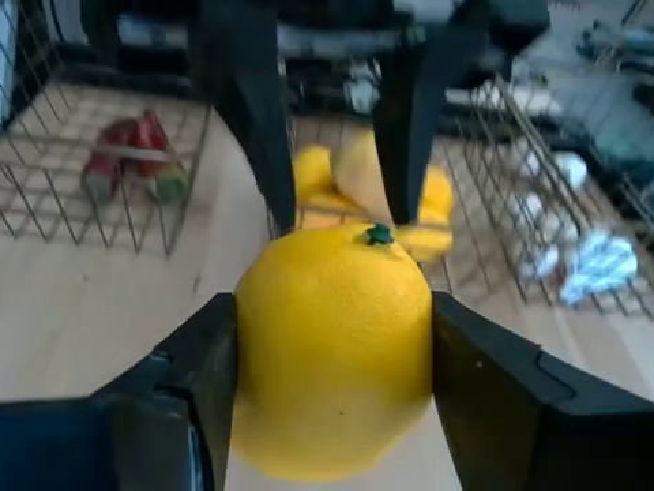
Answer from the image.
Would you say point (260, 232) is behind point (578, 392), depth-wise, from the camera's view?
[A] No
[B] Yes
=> B
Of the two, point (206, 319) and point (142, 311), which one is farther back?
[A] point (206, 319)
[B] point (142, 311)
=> B
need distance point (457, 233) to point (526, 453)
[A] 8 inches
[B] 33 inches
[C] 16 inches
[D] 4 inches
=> C
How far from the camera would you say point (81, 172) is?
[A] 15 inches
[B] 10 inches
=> A
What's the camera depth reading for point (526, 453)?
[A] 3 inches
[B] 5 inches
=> A
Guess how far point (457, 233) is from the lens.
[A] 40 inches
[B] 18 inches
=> B
